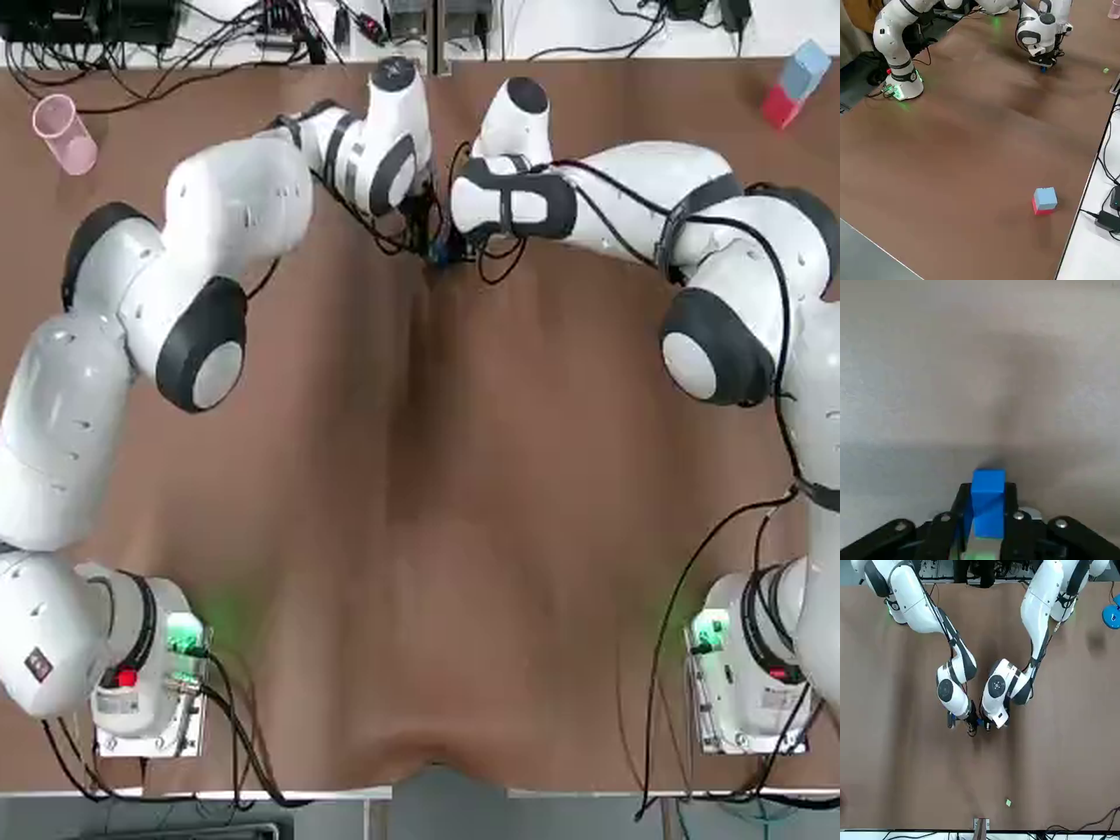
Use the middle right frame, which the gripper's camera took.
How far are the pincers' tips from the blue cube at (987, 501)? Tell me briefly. Approximately 1.7cm.
